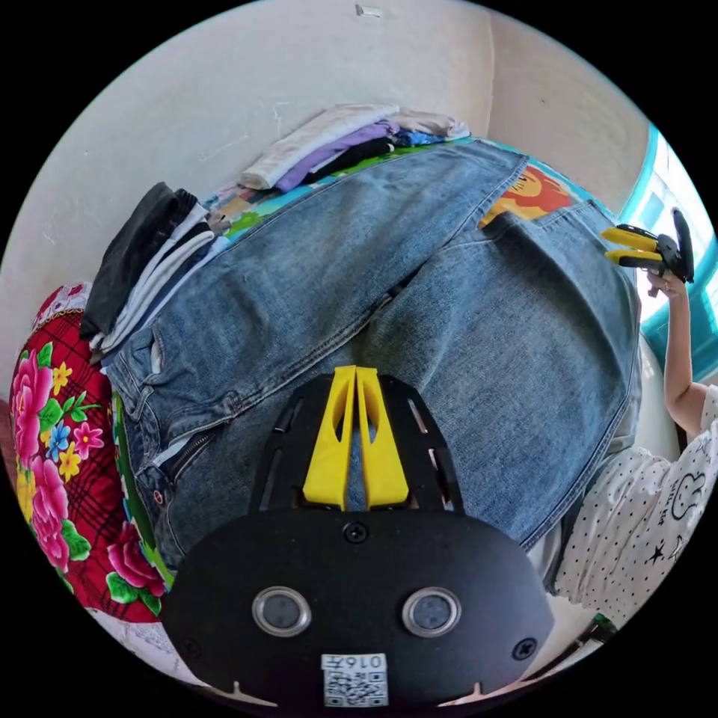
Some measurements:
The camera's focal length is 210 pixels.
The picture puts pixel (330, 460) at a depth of 7.2 centimeters.
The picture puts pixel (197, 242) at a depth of 29.3 centimeters.
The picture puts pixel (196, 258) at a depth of 32.4 centimeters.
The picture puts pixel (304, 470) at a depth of 6.8 centimeters.
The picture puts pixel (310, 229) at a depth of 33.2 centimeters.
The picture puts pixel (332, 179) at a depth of 41.6 centimeters.
